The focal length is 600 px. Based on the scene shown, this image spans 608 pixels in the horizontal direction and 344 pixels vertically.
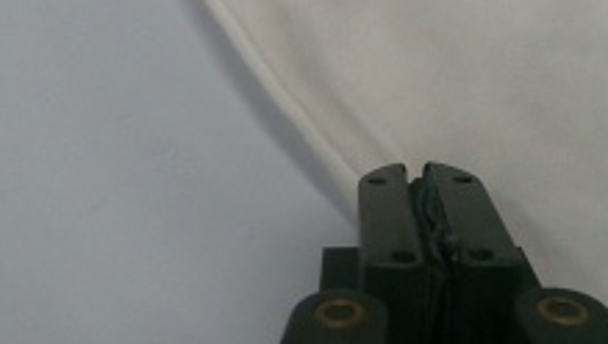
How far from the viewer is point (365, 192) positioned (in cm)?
9.1

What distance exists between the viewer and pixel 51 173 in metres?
0.12

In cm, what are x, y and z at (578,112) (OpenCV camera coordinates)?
(4.6, -1.0, 9.6)

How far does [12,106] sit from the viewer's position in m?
0.12

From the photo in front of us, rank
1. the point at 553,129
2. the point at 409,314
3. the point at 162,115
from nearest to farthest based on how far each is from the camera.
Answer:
the point at 409,314
the point at 553,129
the point at 162,115

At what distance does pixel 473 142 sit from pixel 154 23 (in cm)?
6.7

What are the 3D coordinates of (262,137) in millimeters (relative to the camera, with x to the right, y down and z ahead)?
(-8, -7, 115)

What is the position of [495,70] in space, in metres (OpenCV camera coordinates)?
(0.032, -0.017, 0.099)

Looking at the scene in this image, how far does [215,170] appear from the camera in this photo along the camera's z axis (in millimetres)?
114

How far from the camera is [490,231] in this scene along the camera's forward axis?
0.08m

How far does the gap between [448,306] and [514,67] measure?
46mm

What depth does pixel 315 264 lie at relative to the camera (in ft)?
0.35

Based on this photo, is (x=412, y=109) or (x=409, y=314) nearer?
(x=409, y=314)

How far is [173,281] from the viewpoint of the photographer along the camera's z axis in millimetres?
110

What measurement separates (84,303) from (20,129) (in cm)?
3.5

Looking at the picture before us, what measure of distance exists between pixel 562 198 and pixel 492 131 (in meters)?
0.02

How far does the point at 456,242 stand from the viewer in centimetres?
7.7

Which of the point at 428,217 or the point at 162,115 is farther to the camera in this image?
the point at 162,115

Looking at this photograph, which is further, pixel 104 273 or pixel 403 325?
pixel 104 273

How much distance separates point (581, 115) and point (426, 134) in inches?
1.03

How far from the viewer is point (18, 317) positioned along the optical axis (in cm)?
11.0

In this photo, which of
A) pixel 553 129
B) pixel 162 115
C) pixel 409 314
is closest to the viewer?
pixel 409 314

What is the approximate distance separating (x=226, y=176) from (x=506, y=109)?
5.2 centimetres
